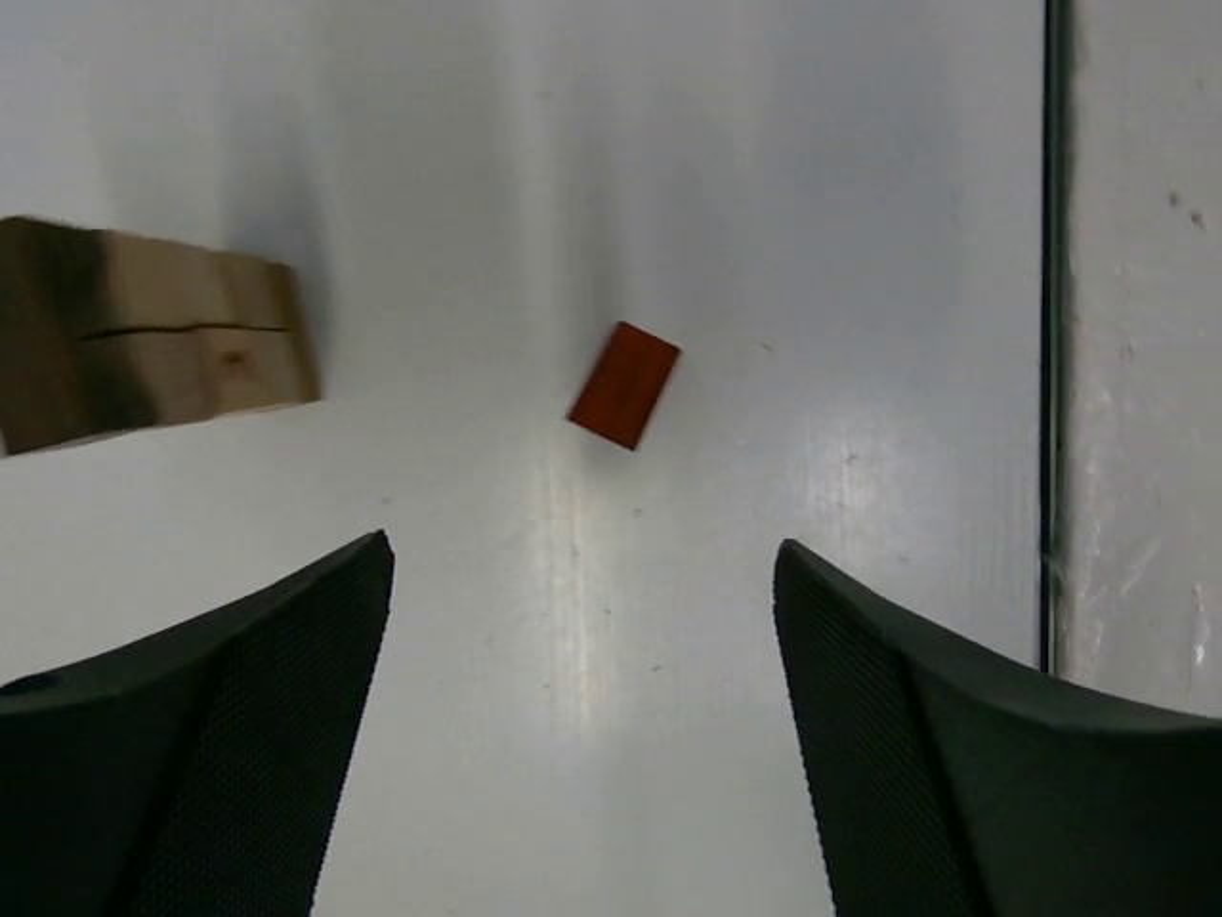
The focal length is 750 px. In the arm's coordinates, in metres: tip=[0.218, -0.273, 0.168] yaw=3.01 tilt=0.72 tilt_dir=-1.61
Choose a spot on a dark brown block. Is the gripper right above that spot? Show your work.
Dark brown block: pixel (621, 392)
Where the gripper would land: (630, 443)
Offset right in the picture ≈ -0.003 m
Offset up in the picture ≈ 0.021 m
Picture right, in the arm's axes = (cos(yaw), sin(yaw)) = (cos(3.01), sin(3.01)) = (-0.991, 0.131)
Picture up, in the arm's axes = (-sin(yaw), cos(yaw)) = (-0.131, -0.991)
Move = offset right · picture right + offset up · picture up = -0.003 · (-0.991, 0.131) + 0.021 · (-0.131, -0.991) = (0.000, -0.021) m
Target = tip + move = (0.218, -0.273) + (0.000, -0.021) = (0.218, -0.294) m
Length of the move = √(0.000² + (-0.021)²) = 0.021 m
Lined up (within 0.02 m)? 0.021 ≥ 0.02, so no
